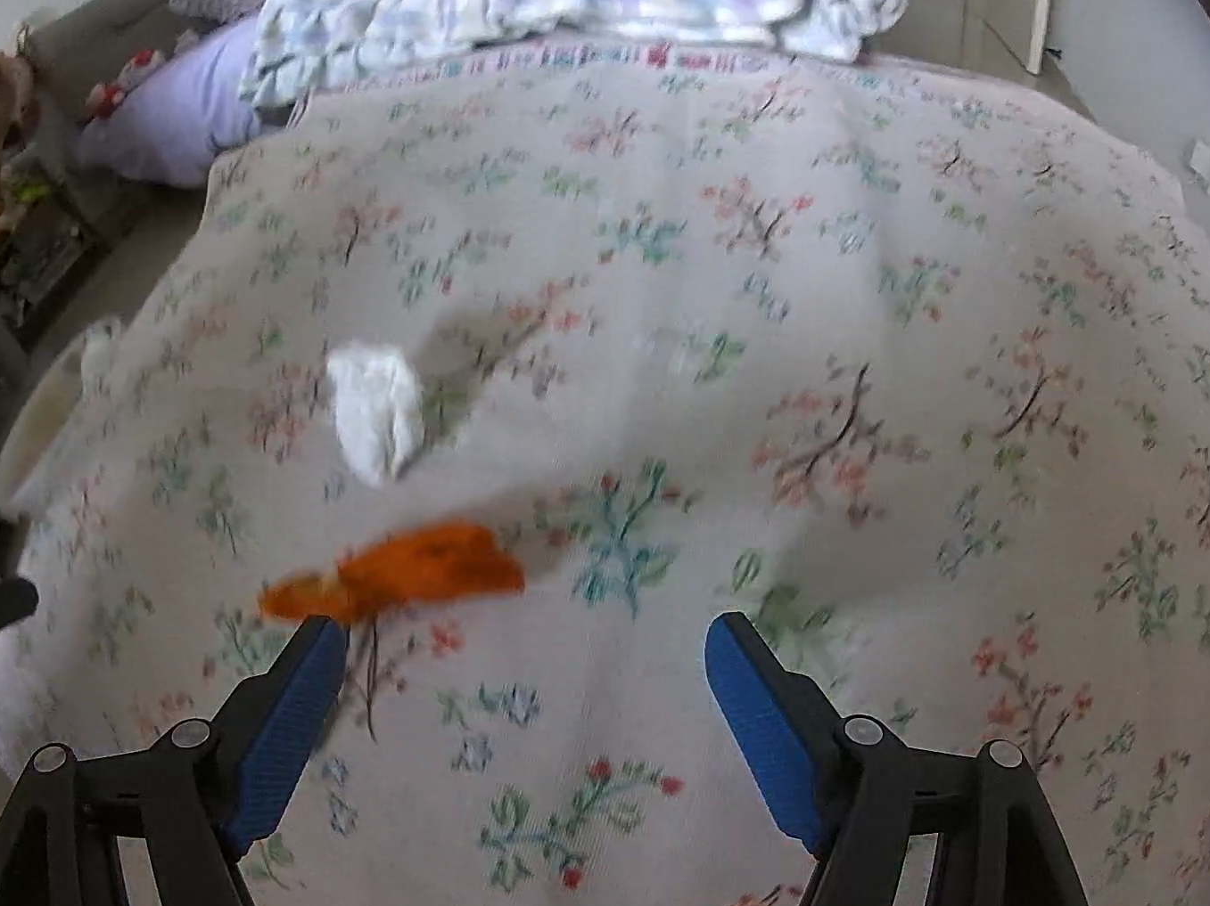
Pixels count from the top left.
1. Direction in the image for moving the orange scrap to the white tissue wad? Answer up or down.
up
2. is a 3 cm opening between the fingers too small for the orange scrap?
nope
3. Toward which side of the image, left or right, must the white tissue wad move to be horizontally centred?
right
